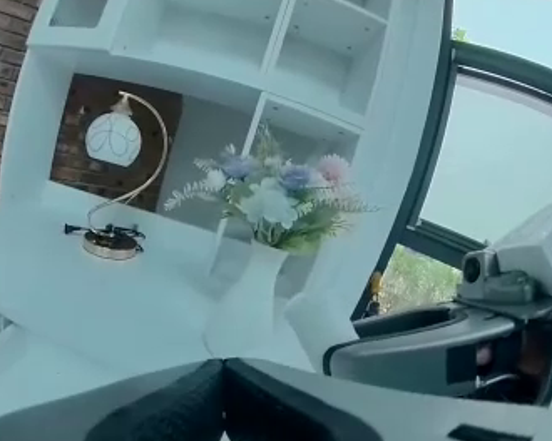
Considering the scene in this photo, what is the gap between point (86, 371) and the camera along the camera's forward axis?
0.305 meters

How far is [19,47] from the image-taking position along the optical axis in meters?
0.521

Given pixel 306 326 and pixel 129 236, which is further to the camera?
pixel 129 236

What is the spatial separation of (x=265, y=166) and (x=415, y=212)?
89.9 cm

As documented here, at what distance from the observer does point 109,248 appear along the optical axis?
536mm

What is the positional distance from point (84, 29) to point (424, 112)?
104.7 centimetres

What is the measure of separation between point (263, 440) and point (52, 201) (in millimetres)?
1045

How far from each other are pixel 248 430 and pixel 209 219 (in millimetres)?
1021

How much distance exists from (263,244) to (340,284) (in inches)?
23.32

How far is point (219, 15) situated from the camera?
2.429 feet

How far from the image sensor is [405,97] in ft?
2.594

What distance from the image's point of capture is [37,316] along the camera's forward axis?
25.8 cm

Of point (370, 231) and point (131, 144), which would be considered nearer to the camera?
point (131, 144)

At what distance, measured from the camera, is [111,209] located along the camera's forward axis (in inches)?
30.17

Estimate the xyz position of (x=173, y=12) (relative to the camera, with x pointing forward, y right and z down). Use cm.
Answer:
(70.8, -32.2, -74.9)

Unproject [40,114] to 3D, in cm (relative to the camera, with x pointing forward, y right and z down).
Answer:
(57.5, -74.2, -37.3)

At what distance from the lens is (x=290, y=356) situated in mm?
450

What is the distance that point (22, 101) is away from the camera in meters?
0.479

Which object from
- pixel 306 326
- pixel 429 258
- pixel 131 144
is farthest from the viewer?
pixel 429 258

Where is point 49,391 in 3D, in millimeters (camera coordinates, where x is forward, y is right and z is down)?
(248, -349, 279)

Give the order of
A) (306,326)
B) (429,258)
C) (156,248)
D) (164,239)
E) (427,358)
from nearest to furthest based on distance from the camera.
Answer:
(427,358) → (306,326) → (156,248) → (164,239) → (429,258)

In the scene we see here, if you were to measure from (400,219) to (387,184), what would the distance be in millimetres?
272

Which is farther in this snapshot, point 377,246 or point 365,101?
point 377,246
